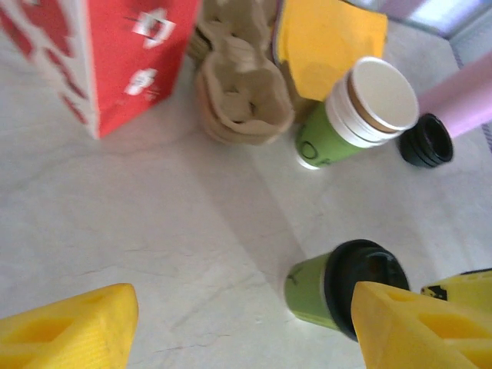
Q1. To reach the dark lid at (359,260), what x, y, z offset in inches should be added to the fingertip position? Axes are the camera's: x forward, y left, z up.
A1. 5.8, -3.7, -1.0

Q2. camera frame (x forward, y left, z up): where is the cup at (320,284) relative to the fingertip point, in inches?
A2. 6.4, -2.6, -1.9

